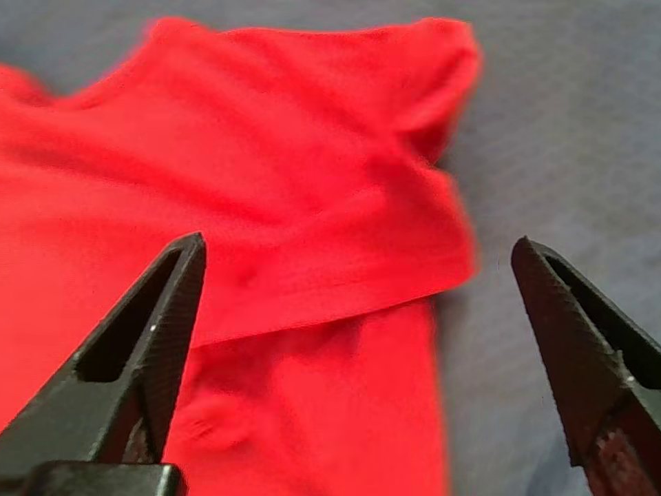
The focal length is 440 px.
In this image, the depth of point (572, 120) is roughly 18.9 cm.
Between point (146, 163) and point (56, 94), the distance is 8.2 cm.
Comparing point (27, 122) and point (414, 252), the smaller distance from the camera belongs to point (414, 252).
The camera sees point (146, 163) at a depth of 22.7 cm.
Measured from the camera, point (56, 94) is 25.2 cm away.
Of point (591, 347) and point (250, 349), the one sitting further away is point (250, 349).
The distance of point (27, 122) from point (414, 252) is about 22.8 cm.
